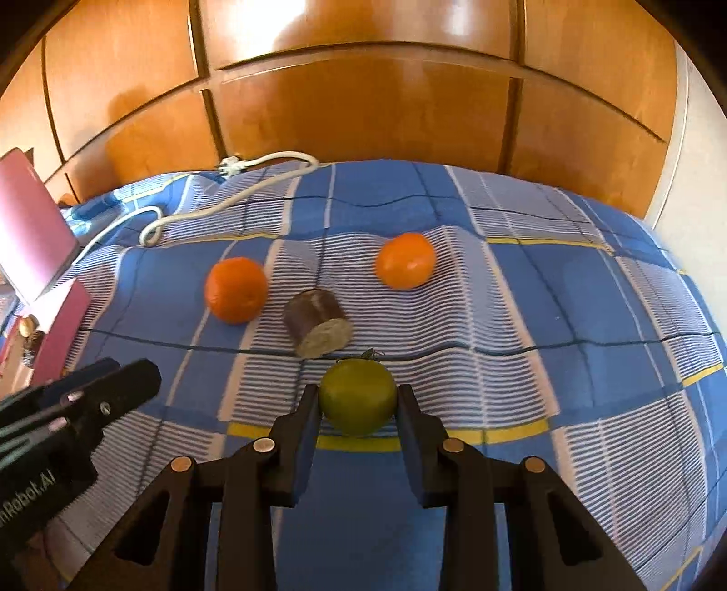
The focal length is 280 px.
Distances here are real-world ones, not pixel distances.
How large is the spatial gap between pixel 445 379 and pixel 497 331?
0.048 meters

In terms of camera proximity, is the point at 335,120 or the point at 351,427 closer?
the point at 351,427

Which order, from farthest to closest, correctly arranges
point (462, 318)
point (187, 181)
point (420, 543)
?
point (187, 181) → point (462, 318) → point (420, 543)

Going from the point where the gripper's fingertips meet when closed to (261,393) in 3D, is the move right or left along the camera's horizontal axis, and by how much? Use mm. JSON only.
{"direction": "left", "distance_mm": 51}

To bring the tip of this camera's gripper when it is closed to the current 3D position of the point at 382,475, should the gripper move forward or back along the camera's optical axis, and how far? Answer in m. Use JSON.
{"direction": "back", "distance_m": 0.023}

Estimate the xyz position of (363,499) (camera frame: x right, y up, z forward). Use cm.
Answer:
(0.2, -7.6, 10.0)

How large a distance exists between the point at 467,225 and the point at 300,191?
156mm

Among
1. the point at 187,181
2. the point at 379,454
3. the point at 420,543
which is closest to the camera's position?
the point at 420,543

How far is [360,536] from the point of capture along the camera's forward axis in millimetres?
88

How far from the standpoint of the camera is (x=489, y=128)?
0.271 m

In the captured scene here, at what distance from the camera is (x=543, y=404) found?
11.6cm

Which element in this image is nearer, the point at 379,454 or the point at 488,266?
the point at 379,454

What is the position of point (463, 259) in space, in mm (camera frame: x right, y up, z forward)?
(73, 39, 181)

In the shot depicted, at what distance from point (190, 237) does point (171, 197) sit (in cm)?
15.0

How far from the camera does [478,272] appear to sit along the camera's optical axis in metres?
0.178

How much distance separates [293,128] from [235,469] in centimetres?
36.1

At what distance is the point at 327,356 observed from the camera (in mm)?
149

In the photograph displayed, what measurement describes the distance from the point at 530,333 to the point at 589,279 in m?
0.101

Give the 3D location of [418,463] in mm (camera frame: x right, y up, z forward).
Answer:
(18, -43, 74)

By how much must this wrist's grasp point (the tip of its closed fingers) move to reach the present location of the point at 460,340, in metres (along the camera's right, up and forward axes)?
(0.054, 0.024, 0.013)

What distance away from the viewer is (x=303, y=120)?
0.918 feet

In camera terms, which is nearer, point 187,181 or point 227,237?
point 227,237

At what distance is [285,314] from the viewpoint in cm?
14.1

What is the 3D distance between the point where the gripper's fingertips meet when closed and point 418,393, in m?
0.028

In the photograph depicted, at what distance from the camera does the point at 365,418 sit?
104 millimetres

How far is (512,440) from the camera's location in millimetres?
109

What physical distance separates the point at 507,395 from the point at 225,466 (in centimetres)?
12.9
